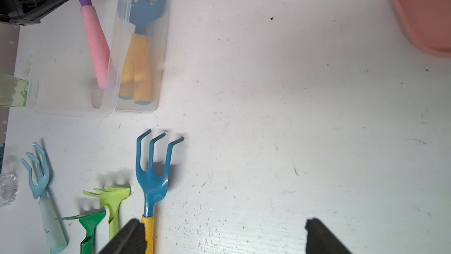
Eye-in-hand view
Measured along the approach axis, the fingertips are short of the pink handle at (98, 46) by 213 mm.
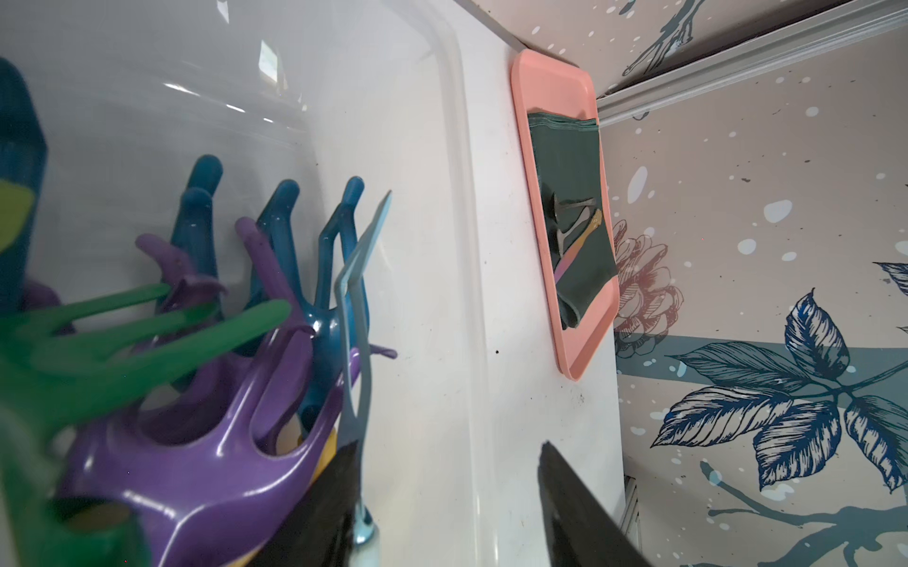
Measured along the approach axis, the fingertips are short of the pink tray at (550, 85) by 411 mm.
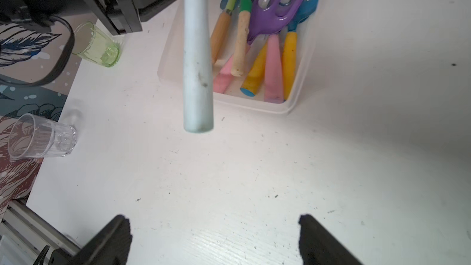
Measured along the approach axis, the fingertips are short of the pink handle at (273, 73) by 215 mm.
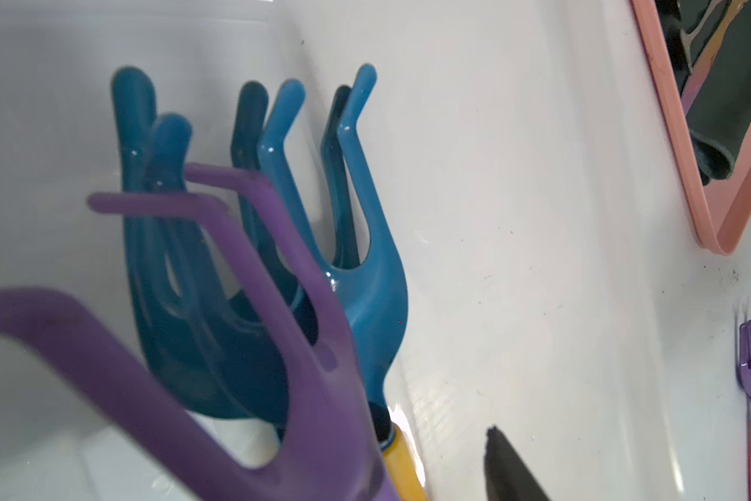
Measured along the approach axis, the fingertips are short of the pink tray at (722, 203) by 266 mm.
